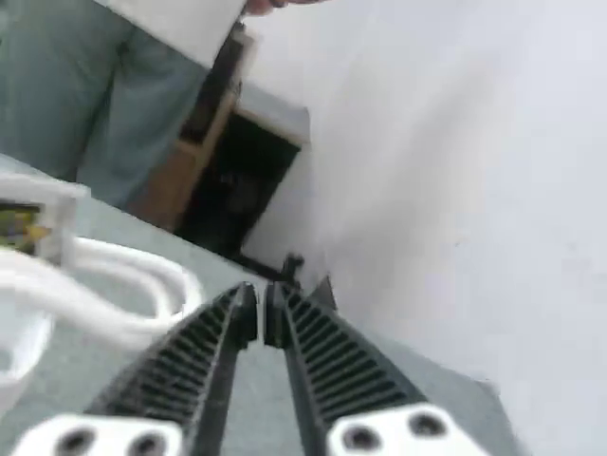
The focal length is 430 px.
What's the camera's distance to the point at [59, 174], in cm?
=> Approximately 89.9cm.
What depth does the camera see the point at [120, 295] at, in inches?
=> Approximately 17.7in.
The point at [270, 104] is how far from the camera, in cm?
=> Approximately 164.3cm.
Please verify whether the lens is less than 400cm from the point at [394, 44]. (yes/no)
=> Yes.
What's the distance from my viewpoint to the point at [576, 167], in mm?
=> Approximately 703mm.
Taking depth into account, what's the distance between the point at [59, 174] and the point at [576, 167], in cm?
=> Approximately 96.7cm.
